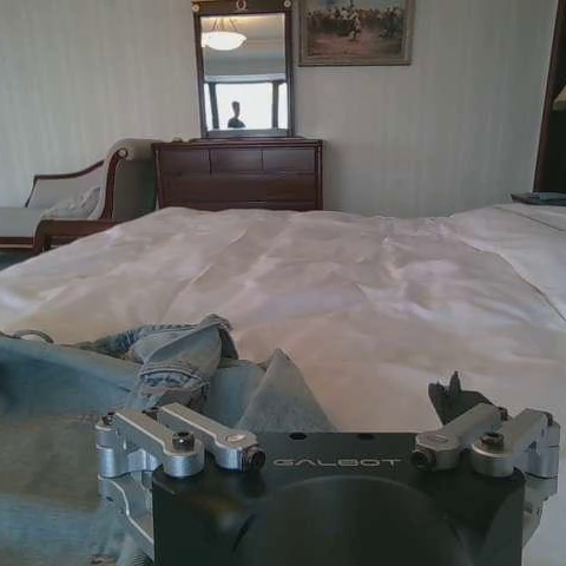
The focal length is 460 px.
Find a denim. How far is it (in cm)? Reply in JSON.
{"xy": [17, 403], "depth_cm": 49.0}
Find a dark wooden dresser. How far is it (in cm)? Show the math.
Position in the image: (271, 171)
Endpoints: (157, 174), (321, 174)
Size in pixels = 321 − 157 = 164 px
Actual size ≈ 113.2 cm
Distance = focal length × actual size / size in pixels = 460 × 113.2 / 164 = 317.5 cm
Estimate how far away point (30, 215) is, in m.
3.27
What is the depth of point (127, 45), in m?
3.39
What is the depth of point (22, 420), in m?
0.46
